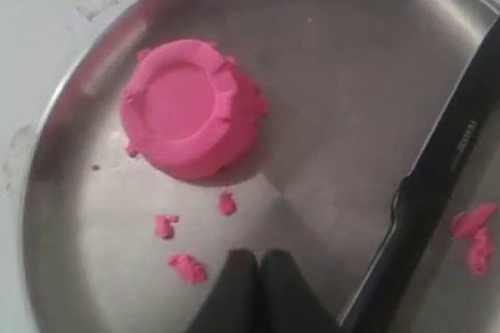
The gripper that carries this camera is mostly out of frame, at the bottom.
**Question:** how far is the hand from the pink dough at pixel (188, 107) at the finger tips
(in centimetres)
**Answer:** about 15.0 cm

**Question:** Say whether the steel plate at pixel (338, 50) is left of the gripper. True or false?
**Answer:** false

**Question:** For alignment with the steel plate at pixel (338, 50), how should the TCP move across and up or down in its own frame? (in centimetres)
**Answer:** right by 5.0 cm and up by 3.0 cm

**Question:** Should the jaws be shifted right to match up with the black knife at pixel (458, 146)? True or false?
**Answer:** true

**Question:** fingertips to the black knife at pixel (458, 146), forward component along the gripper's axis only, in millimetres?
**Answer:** about 142 mm

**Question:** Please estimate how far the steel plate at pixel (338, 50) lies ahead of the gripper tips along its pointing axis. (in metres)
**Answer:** about 0.186 m

